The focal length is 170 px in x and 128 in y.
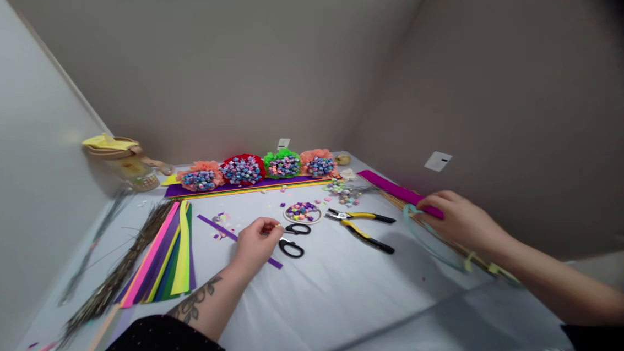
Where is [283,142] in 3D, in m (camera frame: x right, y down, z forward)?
(-0.104, -0.159, 0.607)

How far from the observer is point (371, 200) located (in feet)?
1.74

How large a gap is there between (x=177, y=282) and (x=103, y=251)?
16.8cm

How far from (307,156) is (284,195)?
0.577 ft

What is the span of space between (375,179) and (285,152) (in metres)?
0.32

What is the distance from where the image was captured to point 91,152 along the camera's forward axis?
271 mm

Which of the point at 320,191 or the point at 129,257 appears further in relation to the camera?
the point at 320,191

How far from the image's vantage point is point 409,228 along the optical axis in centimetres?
45.9

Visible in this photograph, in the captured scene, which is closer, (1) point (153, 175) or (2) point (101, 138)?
(2) point (101, 138)

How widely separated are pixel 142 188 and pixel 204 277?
1.116ft

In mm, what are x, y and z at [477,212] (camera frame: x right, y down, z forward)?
(241, 72, 324)

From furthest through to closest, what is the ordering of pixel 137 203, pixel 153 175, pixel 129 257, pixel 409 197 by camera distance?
pixel 409 197 → pixel 153 175 → pixel 137 203 → pixel 129 257

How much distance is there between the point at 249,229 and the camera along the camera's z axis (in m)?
0.30

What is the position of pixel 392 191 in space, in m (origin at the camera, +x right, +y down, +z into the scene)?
(0.229, 0.062, 0.580)

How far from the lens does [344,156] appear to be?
2.161ft

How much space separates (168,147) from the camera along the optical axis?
3.078 ft

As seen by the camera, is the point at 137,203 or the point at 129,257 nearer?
the point at 129,257

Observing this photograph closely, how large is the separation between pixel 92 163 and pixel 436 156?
0.82 m

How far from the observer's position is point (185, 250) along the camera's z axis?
0.30 meters

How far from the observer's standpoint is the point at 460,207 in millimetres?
330

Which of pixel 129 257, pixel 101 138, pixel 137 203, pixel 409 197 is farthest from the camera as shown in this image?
pixel 409 197

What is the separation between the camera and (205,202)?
1.314 ft

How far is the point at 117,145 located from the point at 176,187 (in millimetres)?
182
